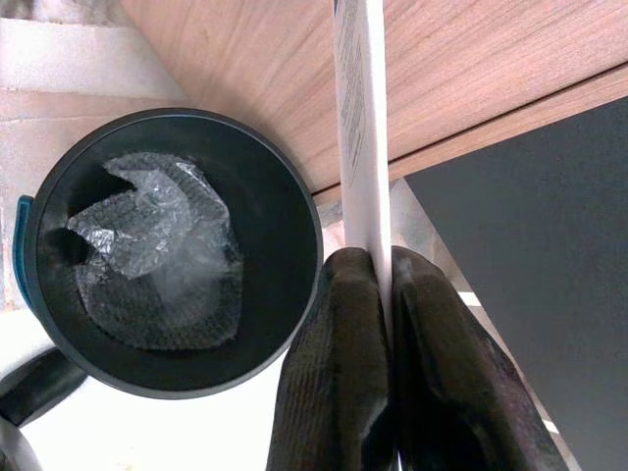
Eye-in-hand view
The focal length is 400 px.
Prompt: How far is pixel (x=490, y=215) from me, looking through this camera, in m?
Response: Around 0.535 metres.

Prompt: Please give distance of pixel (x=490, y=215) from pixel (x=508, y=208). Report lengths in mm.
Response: Around 33 millimetres.

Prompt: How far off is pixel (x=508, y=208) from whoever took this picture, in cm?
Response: Around 50.5 centimetres.

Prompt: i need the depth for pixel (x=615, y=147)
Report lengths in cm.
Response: Around 37.1 centimetres.

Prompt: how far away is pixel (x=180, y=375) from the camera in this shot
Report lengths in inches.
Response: Around 16.8 inches.

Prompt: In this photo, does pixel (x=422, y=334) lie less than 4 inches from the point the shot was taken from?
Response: Yes.

